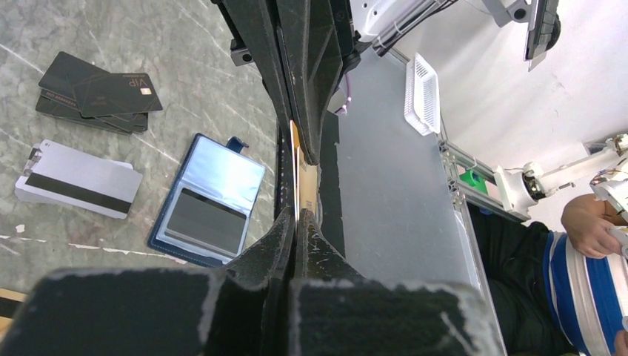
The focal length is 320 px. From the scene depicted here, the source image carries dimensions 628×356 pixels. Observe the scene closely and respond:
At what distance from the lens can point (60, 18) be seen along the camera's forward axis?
1.201 feet

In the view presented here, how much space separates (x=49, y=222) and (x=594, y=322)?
1158 millimetres

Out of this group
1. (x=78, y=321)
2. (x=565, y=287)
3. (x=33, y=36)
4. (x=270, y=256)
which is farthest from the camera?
(x=565, y=287)

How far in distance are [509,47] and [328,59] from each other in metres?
1.256

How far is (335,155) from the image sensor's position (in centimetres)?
57.5

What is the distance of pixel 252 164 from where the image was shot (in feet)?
1.402

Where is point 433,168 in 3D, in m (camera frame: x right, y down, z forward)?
(0.303, -0.028, 0.802)

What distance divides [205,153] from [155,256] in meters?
0.133

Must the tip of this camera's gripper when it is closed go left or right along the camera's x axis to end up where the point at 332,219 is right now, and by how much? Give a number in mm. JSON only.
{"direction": "right", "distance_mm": 37}

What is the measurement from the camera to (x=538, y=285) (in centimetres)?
91.3

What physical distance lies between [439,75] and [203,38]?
1006mm

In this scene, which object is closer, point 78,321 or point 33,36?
point 78,321

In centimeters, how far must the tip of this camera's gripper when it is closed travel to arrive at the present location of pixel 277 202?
31.7

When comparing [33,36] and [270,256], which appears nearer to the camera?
[270,256]

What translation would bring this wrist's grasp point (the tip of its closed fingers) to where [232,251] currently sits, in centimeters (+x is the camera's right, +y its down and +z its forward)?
(-8.8, 6.7, 22.6)

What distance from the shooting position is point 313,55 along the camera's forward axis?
16.6 cm

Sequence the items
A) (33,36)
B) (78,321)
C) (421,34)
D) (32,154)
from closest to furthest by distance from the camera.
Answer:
(78,321), (32,154), (33,36), (421,34)

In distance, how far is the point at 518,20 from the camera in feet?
2.444

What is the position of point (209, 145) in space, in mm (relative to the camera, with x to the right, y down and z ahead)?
(-130, -43, 400)

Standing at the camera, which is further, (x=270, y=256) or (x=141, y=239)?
(x=141, y=239)

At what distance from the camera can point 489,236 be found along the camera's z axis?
1019mm

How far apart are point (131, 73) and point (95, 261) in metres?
0.223

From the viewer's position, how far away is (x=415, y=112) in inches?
30.88

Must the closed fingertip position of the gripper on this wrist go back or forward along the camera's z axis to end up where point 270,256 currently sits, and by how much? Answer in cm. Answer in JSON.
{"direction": "back", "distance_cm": 6.0}

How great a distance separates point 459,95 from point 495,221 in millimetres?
597

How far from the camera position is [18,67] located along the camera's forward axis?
1.056 ft

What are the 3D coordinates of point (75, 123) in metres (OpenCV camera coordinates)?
(-0.251, -0.060, 0.333)
